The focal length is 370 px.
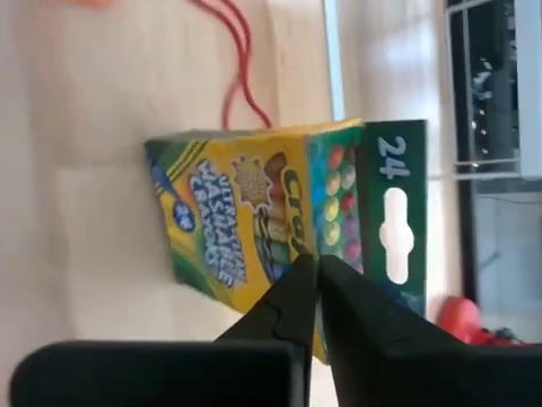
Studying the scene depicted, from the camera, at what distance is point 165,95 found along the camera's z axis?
0.181 metres

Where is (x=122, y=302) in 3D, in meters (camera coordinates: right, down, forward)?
(-0.065, 0.043, 0.163)

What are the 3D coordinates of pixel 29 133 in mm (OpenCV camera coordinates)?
(-89, -26, 139)

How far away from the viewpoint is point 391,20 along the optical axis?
36.9cm

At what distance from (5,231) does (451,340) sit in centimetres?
14.5

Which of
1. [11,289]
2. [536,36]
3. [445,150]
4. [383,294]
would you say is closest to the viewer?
[383,294]

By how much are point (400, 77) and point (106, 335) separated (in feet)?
1.181

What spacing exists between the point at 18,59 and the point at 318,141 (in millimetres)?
115

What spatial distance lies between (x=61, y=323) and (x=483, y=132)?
1.742ft

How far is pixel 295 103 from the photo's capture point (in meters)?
0.253

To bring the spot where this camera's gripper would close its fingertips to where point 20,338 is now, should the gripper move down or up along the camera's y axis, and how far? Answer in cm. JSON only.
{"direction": "down", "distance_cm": 3.0}

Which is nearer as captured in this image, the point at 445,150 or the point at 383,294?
the point at 383,294

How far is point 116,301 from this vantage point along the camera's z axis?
0.161 metres

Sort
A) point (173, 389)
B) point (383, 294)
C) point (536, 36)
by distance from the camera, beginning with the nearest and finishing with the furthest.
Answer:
point (173, 389) < point (383, 294) < point (536, 36)

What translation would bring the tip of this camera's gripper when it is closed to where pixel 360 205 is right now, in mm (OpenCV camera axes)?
(16, -19, 19)

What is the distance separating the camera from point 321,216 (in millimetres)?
111

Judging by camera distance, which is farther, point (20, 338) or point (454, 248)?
point (454, 248)

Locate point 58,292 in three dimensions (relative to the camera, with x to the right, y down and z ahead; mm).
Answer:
(-82, 34, 145)

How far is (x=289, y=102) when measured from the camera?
249 millimetres

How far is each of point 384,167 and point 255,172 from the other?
1.69 inches

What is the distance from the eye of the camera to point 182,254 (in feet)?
0.556

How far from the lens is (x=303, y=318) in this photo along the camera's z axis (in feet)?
0.222

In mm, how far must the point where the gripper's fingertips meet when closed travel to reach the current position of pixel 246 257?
36

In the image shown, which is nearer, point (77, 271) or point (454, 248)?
point (77, 271)

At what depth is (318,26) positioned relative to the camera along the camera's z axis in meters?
0.275

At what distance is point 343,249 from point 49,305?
113 mm

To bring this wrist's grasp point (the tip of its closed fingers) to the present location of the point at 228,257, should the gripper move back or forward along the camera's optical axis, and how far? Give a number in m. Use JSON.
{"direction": "forward", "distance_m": 0.035}
